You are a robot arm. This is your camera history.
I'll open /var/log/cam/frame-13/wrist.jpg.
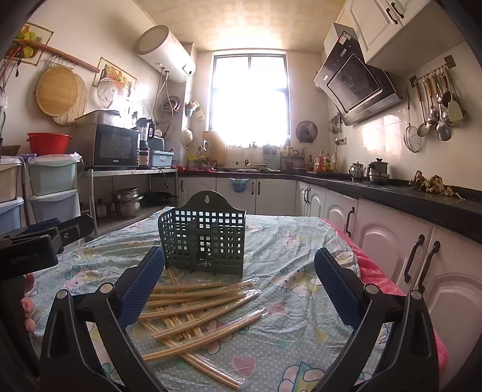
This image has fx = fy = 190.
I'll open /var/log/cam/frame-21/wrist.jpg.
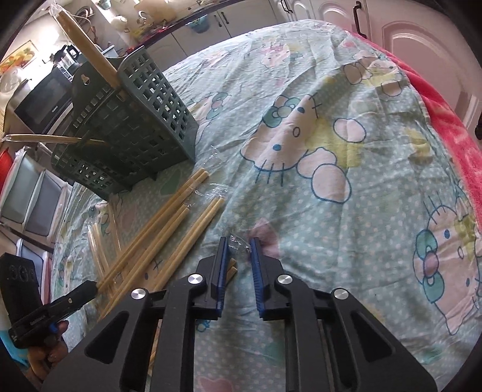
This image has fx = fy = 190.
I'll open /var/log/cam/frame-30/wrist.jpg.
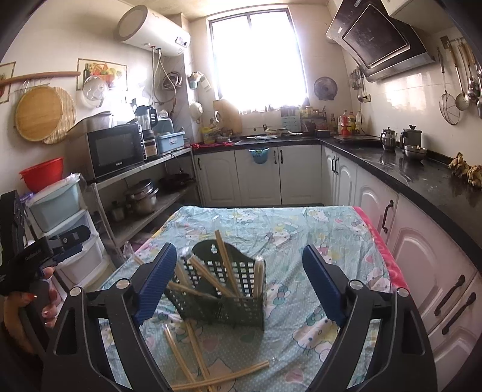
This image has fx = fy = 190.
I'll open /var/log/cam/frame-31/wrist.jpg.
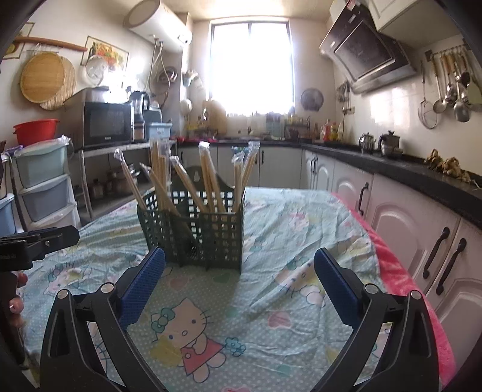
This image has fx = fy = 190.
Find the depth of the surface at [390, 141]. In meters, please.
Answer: 0.822 meters.
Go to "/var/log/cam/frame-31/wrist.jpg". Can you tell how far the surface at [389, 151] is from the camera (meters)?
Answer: 0.702 meters.
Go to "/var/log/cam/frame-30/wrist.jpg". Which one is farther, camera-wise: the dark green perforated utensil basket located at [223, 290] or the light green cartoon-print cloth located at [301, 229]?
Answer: The light green cartoon-print cloth.
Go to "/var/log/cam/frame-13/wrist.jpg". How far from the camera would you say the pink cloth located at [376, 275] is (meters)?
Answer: 0.299 meters.
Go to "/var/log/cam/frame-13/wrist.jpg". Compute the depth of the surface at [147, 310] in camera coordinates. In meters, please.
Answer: 0.220 meters.
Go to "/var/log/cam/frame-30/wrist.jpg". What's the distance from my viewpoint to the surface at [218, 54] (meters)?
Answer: 1.895 meters.
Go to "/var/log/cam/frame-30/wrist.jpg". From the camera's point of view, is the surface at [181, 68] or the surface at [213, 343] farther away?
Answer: The surface at [181, 68].
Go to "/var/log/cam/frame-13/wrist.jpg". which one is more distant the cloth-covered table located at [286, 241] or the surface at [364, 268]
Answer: The cloth-covered table located at [286, 241].
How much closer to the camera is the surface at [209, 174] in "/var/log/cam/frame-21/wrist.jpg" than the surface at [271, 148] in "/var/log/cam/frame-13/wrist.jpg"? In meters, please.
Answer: 2.137 meters.
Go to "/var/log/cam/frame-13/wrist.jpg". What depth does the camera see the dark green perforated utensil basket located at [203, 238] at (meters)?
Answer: 0.347 meters.
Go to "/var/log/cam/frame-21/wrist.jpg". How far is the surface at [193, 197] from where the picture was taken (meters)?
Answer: 0.158 meters.
